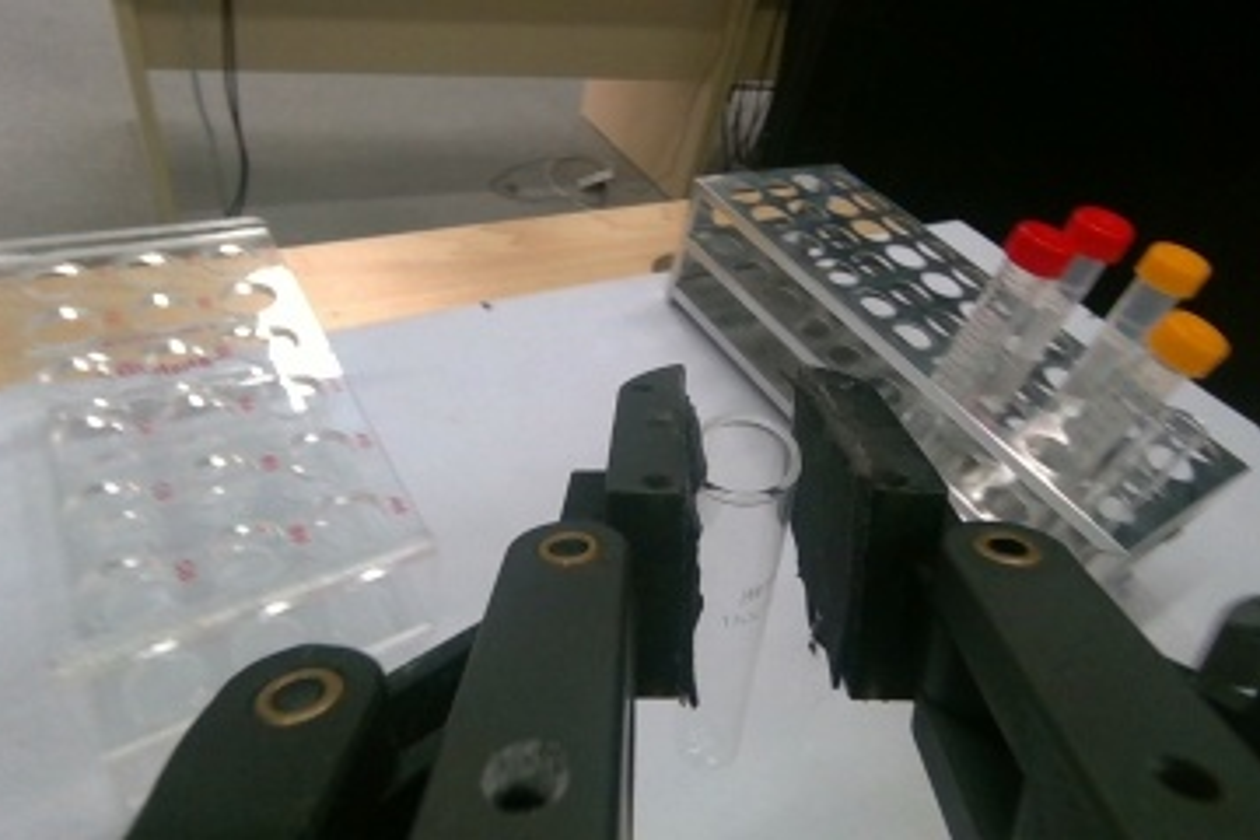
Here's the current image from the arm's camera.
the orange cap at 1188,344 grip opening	21 mm
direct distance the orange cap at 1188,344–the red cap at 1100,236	52 mm
